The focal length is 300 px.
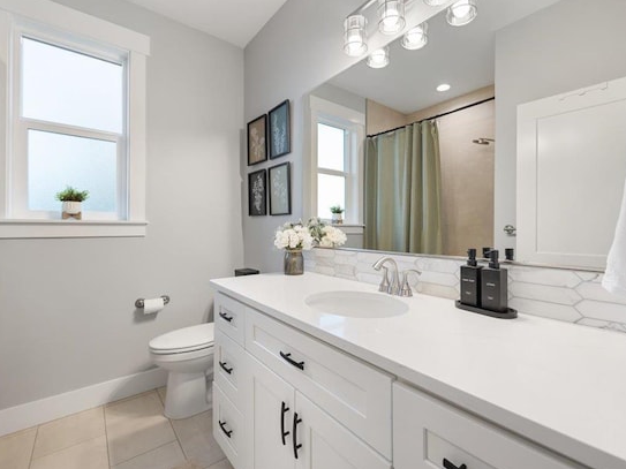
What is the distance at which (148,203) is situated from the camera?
7.01ft

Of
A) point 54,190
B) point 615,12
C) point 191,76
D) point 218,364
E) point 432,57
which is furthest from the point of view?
point 191,76

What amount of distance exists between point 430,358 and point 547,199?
634 mm

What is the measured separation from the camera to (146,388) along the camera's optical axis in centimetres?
214

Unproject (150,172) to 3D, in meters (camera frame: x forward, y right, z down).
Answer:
(2.14, -1.15, -0.44)

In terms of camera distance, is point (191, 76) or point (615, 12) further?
point (191, 76)

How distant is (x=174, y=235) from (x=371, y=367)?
6.49ft

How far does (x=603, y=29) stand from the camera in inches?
30.1

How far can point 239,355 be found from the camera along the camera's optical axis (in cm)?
125

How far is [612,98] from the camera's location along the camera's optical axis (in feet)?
2.47

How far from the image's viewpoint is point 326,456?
0.80 metres

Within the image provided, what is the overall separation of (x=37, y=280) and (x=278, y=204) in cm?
149

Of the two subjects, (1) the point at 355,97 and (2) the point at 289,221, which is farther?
(2) the point at 289,221

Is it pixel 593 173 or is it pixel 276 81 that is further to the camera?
pixel 276 81

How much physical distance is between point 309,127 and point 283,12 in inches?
36.3

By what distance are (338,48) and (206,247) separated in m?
1.67

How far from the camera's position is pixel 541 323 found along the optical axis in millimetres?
819

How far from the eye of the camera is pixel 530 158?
0.90 metres

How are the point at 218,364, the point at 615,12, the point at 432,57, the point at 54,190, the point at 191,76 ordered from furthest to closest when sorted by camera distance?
1. the point at 191,76
2. the point at 54,190
3. the point at 218,364
4. the point at 432,57
5. the point at 615,12

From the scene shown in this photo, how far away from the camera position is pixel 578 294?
806 millimetres

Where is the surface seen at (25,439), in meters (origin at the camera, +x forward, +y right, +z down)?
(1.66, -1.54, 1.10)

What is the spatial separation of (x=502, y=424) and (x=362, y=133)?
4.31 feet

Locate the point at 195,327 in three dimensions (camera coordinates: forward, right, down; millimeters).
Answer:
(2031, -784, 624)
